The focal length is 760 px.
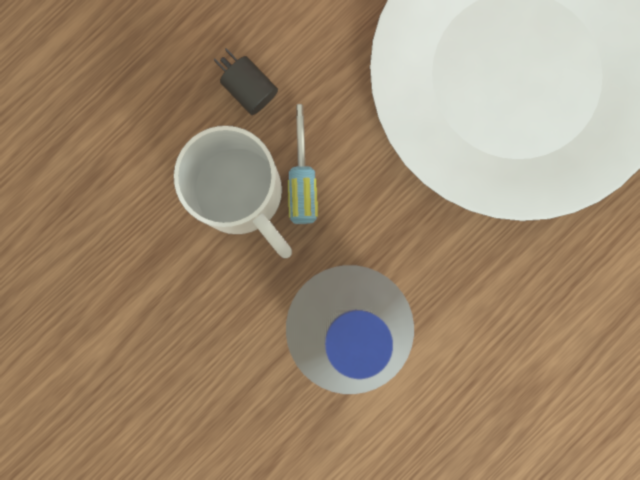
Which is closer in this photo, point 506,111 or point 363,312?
point 363,312

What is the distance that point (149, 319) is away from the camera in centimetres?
63.6

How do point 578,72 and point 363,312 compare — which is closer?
point 363,312

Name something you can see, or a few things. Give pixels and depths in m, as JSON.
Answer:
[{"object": "screwdriver", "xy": [302, 181], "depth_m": 0.620}, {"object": "charger", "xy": [247, 83], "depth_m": 0.621}]

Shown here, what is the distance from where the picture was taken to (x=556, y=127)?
640 millimetres

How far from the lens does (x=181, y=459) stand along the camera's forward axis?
629 mm

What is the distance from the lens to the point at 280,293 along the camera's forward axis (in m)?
0.637

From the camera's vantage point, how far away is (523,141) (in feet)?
2.098

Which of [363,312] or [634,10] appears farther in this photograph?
[634,10]

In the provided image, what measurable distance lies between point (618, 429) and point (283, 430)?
0.278 m

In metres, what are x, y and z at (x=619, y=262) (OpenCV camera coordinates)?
(0.251, 0.019, 0.638)

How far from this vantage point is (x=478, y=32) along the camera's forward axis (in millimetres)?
645

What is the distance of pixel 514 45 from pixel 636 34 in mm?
100

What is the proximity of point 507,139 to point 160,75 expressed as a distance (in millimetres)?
299

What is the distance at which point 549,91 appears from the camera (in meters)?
0.642

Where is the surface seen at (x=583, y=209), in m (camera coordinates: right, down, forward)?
(0.222, -0.026, 0.640)

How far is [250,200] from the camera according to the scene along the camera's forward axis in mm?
637

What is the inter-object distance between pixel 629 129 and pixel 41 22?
50.4 cm
